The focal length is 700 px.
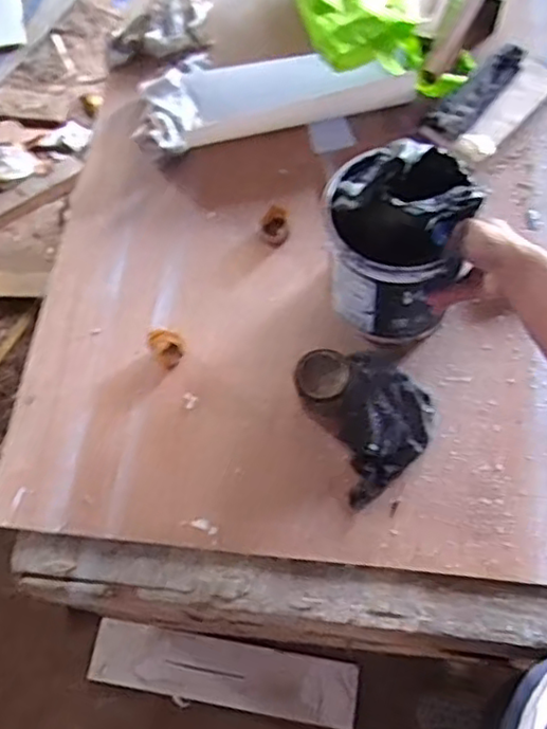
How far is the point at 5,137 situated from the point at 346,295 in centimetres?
142.3

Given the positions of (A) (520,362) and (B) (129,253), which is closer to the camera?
(A) (520,362)

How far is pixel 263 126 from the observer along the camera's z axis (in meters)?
1.089

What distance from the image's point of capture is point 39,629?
1.454 m

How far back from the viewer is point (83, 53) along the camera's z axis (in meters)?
2.026

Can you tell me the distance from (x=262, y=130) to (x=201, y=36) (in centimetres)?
22.6

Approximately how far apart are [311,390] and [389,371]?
0.100m

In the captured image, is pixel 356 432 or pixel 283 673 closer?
pixel 356 432

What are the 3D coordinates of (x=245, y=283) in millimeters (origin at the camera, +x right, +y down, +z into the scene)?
(-38, -113, 974)

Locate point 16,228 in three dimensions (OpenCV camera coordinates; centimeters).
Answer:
(-66.2, -35.1, 179.7)

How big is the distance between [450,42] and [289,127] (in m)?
0.288

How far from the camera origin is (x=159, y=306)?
0.967 metres

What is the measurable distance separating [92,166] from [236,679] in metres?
1.009

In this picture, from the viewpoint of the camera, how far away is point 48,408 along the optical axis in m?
0.935

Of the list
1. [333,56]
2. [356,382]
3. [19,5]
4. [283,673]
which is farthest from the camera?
[19,5]

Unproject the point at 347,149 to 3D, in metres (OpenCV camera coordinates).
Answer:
(0.110, -0.320, 1.044)

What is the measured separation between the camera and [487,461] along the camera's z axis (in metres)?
0.860

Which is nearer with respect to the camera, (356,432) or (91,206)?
(356,432)

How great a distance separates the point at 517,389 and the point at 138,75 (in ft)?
2.625

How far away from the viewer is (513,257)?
689 mm

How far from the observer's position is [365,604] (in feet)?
2.655

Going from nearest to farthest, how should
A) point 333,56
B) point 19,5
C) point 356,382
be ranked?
point 356,382 < point 333,56 < point 19,5

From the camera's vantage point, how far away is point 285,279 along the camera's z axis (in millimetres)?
974
